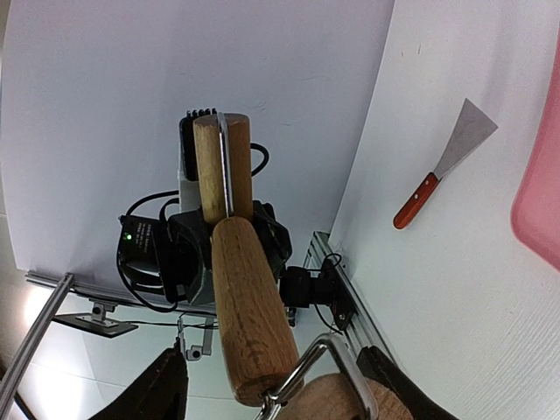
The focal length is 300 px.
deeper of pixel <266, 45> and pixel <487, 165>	pixel <266, 45>
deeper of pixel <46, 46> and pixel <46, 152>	pixel <46, 152>
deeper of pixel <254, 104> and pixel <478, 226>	pixel <254, 104>
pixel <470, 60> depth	14 in
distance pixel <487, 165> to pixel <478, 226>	3 in
